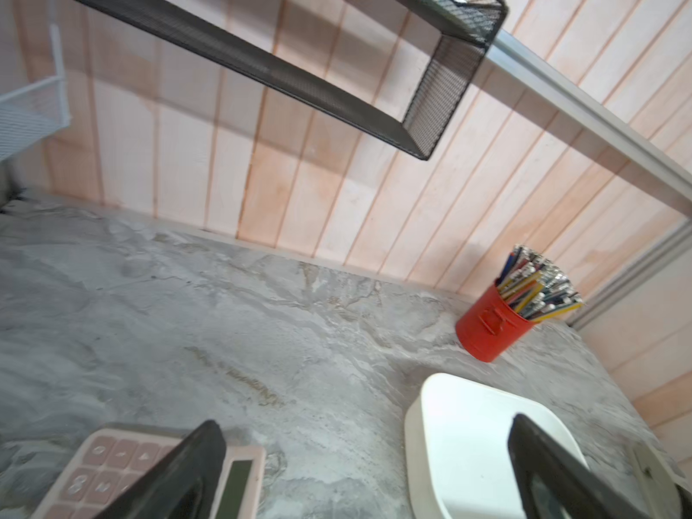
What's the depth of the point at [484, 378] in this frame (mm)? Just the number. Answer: 467
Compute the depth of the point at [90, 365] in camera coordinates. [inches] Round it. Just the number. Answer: 11
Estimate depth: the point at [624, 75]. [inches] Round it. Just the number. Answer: 16
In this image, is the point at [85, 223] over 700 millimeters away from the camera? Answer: No.
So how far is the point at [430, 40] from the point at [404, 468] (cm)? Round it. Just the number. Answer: 49
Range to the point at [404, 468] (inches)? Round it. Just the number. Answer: 13
